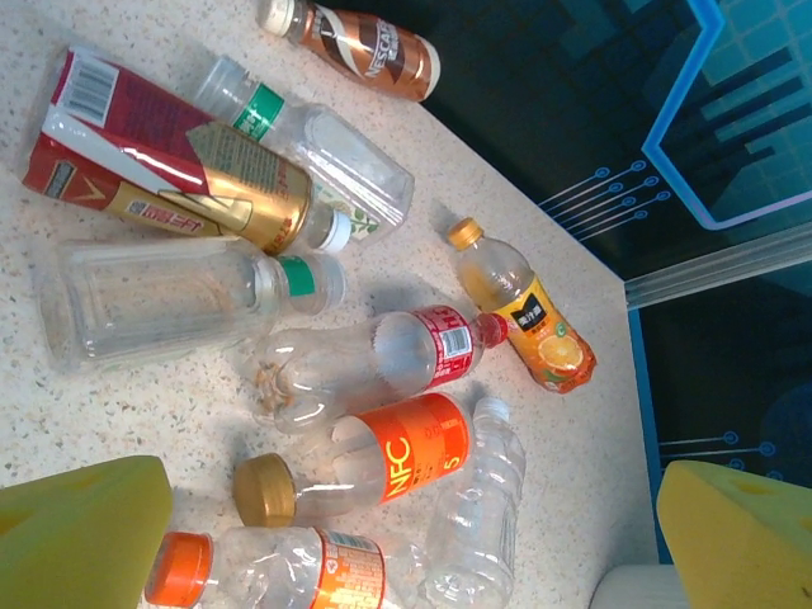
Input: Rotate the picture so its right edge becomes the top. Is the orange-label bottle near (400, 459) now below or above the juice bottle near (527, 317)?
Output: below
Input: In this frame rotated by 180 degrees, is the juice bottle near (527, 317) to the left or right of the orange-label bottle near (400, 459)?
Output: left
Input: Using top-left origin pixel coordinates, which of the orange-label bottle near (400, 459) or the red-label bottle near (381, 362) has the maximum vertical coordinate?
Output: the orange-label bottle
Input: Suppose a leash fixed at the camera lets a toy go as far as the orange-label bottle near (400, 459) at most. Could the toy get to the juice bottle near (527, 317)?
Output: no
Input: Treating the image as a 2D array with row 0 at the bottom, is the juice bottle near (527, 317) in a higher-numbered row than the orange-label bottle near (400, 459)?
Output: yes
